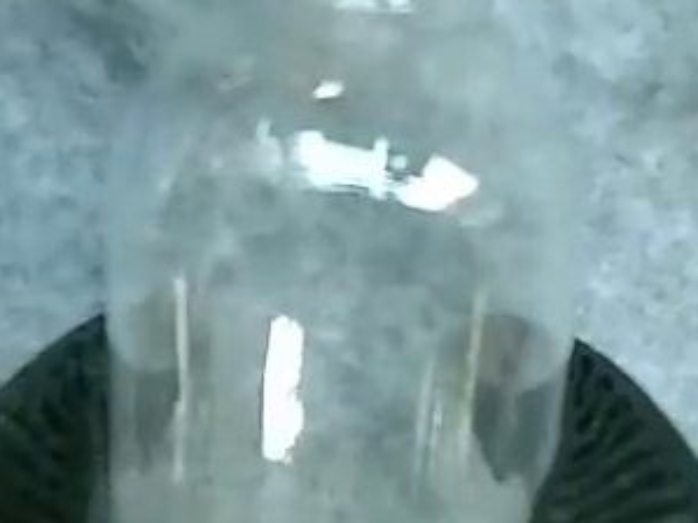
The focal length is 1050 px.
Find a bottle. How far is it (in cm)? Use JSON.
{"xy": [344, 206], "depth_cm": 10.4}
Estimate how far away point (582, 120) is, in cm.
10.8
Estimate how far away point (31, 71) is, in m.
0.108
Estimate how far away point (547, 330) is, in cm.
11.1
